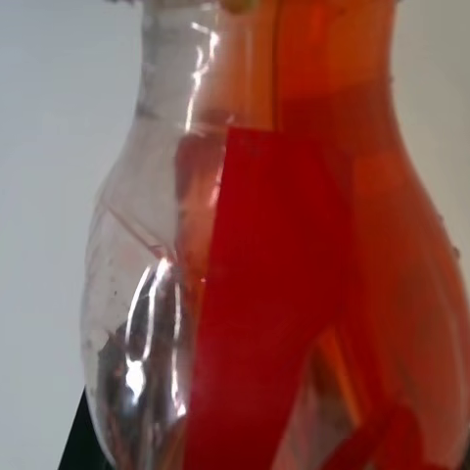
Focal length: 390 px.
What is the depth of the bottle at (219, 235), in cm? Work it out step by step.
True span ~ 22.2 cm
Edge pixels: (89, 235), (446, 235)
Span in pixels = 446 - 89 = 357 px
Depth = focal length * true span / span in pixels = 390 * 22.2 / 357 = 24.3 cm
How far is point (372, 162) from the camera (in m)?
0.218
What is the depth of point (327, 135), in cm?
22.4
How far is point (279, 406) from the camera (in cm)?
8.2
